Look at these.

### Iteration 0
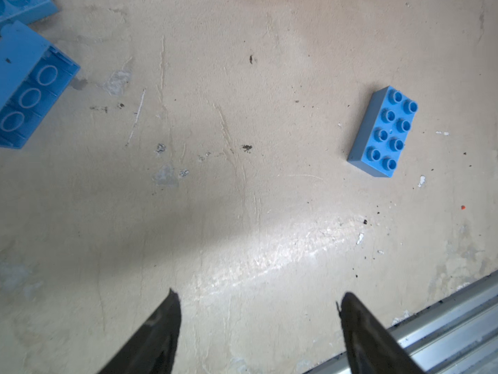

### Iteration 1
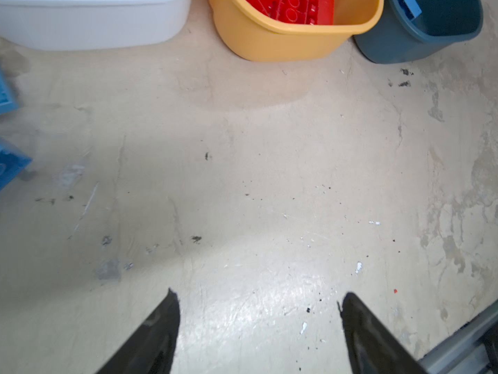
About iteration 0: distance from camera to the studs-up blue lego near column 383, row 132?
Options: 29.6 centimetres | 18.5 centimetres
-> 18.5 centimetres

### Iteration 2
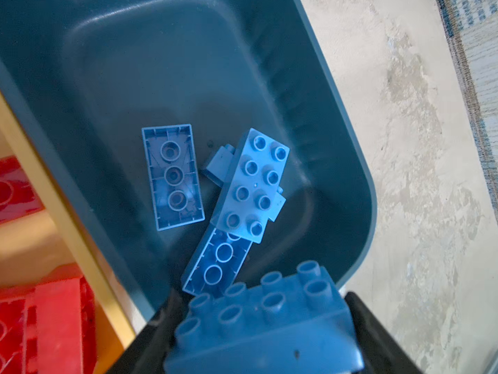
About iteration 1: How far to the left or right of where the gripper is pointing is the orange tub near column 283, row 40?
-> 1.6 centimetres to the right.
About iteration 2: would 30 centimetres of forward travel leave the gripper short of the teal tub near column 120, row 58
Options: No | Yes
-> No
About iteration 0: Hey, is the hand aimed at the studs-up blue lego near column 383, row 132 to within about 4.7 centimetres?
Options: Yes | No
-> No
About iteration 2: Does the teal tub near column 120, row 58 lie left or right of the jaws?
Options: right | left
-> left
